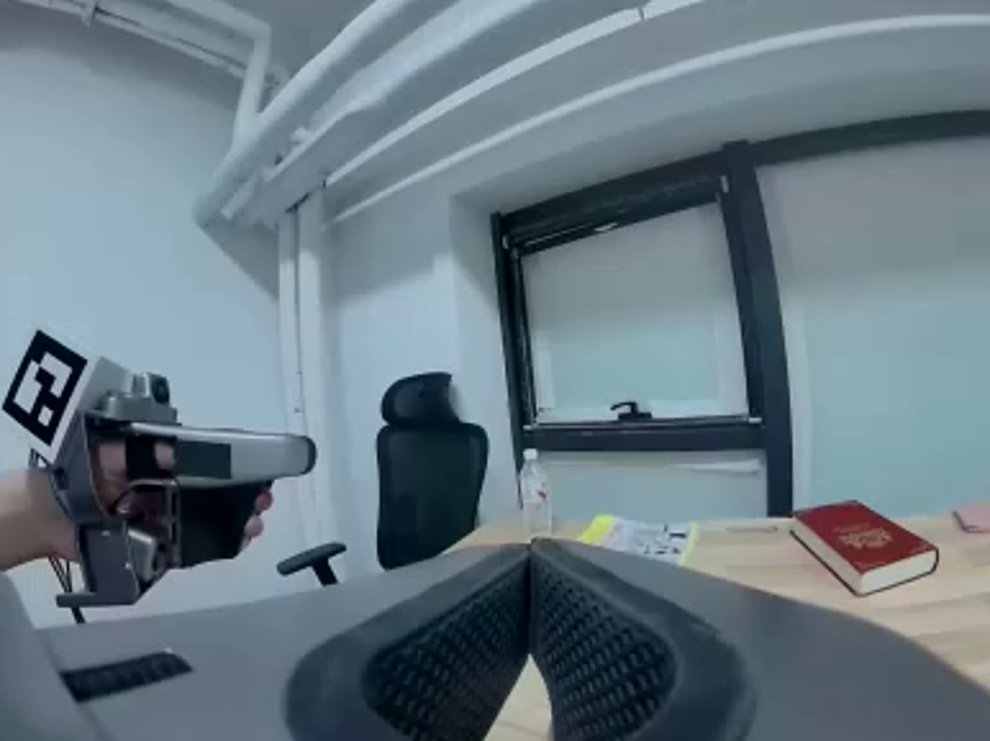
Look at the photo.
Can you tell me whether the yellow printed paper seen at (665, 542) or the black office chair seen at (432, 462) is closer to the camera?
Between the yellow printed paper seen at (665, 542) and the black office chair seen at (432, 462), the one closer to the camera is the yellow printed paper.
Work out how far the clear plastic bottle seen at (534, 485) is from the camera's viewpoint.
In this image, the depth of the clear plastic bottle seen at (534, 485) is roughly 91.1 cm.
